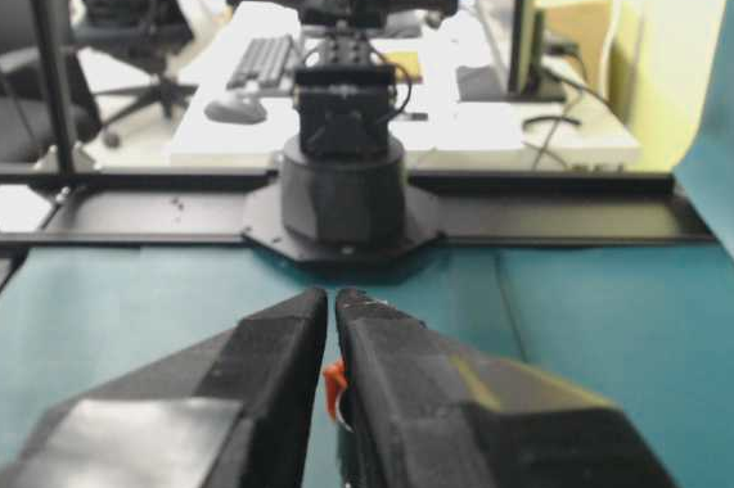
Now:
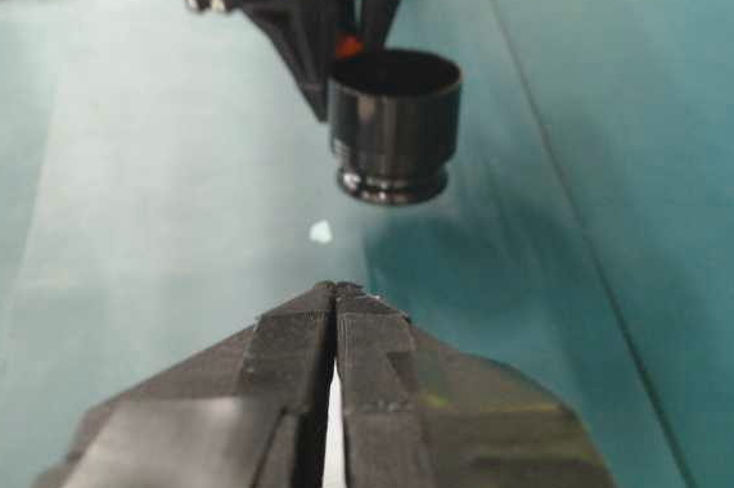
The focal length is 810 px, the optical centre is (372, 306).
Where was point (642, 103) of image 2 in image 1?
[641, 425]
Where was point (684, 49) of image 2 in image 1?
[681, 381]
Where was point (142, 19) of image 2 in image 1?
[193, 285]
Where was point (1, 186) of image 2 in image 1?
[37, 416]
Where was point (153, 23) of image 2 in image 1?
[203, 290]
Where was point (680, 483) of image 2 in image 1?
out of view
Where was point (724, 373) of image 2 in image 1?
out of view
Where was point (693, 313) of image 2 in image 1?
out of view
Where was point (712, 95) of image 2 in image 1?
[706, 427]
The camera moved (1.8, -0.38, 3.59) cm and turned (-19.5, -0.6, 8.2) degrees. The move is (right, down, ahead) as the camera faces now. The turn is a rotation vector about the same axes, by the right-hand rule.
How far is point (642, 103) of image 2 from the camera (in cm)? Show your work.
Match in image 1: (641, 425)
Lens distortion: small
With the camera's turn undone = (641, 425) rotated by (19.5, 0.6, -8.2) degrees = (649, 106)
Disparity in x = 649 - 642 = 7 px, too small to triangulate
Depth ~ 56.4 cm
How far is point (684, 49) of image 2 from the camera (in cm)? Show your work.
Match in image 1: (681, 381)
Lens distortion: small
With the camera's turn undone = (681, 381) rotated by (19.5, 0.6, -8.2) degrees = (690, 53)
Disparity in x = 690 - 684 = 6 px, too small to triangulate
Depth ~ 60.6 cm
